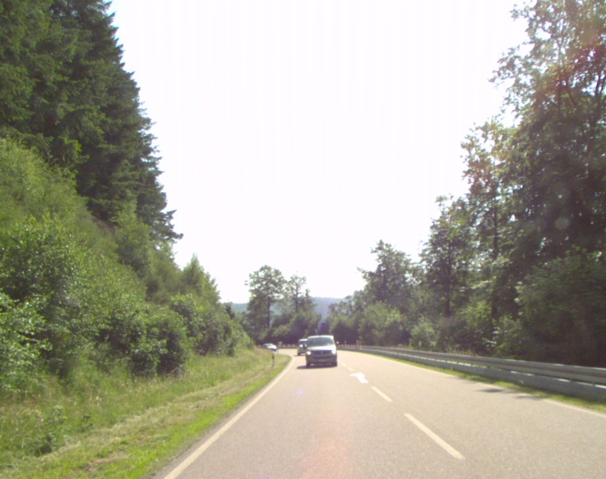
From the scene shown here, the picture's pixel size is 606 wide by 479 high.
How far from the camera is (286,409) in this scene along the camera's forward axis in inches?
458

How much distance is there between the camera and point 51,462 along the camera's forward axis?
712 cm

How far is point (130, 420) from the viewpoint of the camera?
1058 centimetres

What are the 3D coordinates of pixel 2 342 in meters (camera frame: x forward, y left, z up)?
(8.71, 5.29, -1.84)

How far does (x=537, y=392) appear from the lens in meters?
13.1

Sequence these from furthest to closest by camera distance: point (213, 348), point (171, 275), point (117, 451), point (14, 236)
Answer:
point (171, 275)
point (213, 348)
point (14, 236)
point (117, 451)

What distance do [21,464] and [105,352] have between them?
8.74 metres

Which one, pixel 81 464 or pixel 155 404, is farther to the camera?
pixel 155 404

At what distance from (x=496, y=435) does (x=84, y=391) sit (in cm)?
940

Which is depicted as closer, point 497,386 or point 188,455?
point 188,455

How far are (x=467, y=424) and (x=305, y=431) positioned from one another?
3093 millimetres

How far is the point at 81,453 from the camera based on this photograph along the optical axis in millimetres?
7570

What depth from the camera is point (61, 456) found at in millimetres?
7529

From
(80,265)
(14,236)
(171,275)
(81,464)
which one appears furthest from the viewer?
(171,275)

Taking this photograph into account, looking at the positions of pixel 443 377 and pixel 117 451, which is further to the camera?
pixel 443 377

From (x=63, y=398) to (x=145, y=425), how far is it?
8.08 ft

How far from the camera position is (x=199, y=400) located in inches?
540

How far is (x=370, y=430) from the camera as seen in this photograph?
8603mm

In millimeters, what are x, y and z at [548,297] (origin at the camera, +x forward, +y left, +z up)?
(16708, -8476, -2016)

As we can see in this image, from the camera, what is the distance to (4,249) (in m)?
12.1

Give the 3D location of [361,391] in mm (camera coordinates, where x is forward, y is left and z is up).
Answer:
(15105, -1910, -4835)

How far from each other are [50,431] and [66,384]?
390 centimetres

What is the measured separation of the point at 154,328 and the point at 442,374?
12381 mm
